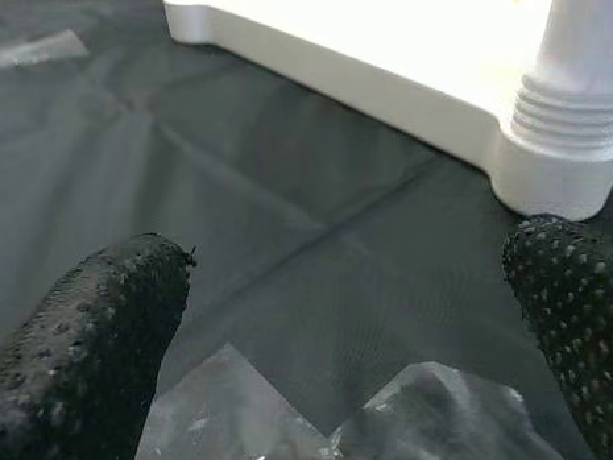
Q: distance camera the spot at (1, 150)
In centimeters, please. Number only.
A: 27.8
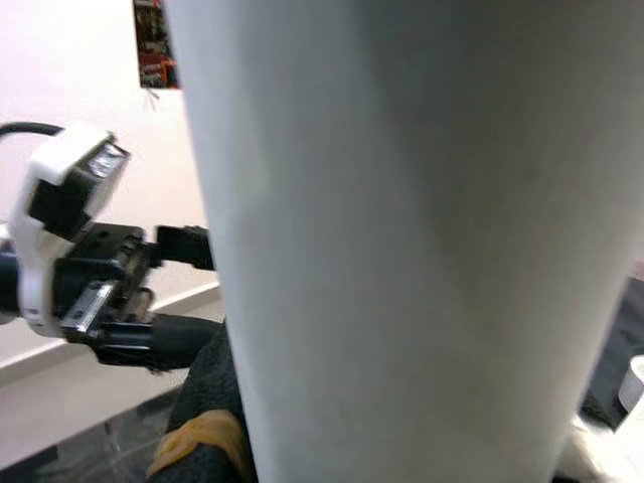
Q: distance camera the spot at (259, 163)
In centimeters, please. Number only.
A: 4.9
